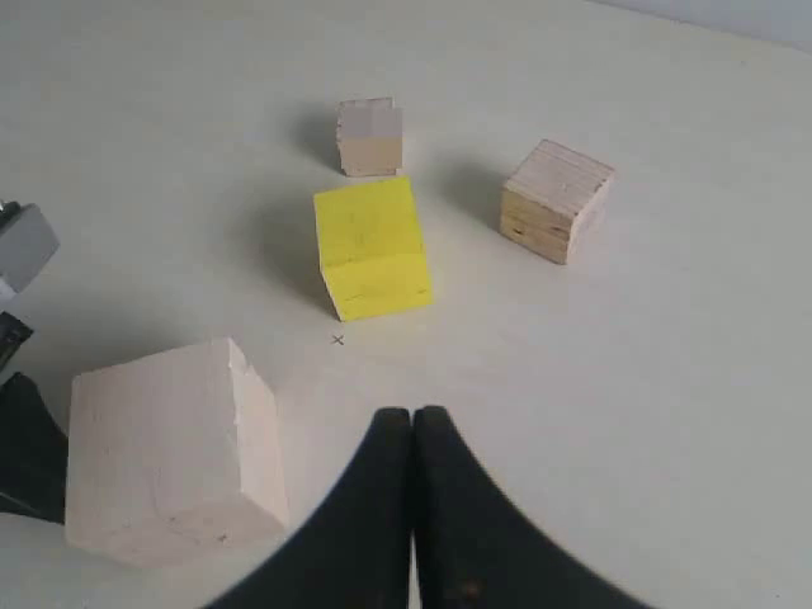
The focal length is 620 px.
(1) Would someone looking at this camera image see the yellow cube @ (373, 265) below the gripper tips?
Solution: No
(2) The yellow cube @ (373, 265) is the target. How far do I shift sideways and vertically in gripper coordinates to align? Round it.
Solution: 2 centimeters to the left; 4 centimeters down
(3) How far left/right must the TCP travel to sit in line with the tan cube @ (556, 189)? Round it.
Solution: 9 centimeters to the right
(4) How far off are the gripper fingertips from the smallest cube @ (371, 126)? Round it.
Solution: Approximately 35 centimeters
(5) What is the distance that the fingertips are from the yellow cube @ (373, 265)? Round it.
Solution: Approximately 24 centimeters
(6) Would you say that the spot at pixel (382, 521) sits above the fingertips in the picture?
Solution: No
